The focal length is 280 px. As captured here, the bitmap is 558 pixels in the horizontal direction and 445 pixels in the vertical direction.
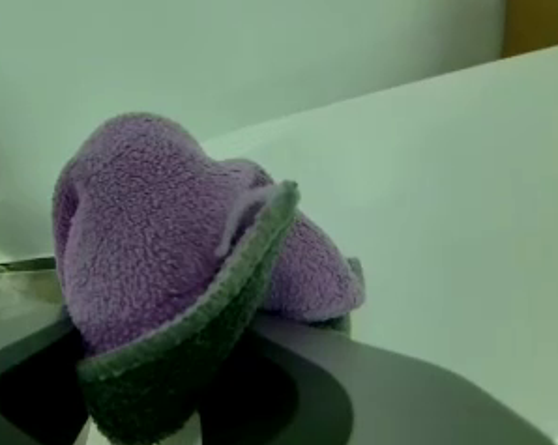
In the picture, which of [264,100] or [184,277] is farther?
[264,100]

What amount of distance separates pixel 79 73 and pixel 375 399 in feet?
1.338

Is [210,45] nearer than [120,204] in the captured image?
No

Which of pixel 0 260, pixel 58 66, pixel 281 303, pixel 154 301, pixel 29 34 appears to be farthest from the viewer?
pixel 0 260

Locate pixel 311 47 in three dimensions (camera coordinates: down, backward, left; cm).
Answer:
(-20.1, -31.6, -5.3)

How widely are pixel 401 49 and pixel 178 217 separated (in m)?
0.381

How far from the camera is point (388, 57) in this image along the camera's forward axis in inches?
13.56

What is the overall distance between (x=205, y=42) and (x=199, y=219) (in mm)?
285

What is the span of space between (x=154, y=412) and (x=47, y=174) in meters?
0.553

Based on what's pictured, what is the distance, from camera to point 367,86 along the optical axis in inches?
14.99

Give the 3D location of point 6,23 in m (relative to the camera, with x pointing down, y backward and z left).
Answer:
(-0.238, -0.173, 0.298)

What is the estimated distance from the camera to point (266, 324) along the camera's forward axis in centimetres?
9.6

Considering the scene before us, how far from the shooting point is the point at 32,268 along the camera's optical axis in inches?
31.45

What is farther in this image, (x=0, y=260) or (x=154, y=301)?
(x=0, y=260)

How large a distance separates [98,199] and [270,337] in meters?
0.068

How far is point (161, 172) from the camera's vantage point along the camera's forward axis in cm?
8.6

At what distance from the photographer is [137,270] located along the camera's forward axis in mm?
74

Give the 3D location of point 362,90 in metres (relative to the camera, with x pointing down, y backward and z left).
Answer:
(-0.171, -0.385, -0.123)

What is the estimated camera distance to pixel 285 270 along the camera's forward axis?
0.345ft

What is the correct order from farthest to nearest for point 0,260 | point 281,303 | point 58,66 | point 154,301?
point 0,260 > point 58,66 > point 281,303 > point 154,301

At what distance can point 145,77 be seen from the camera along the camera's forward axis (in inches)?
11.81

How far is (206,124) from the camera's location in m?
0.391
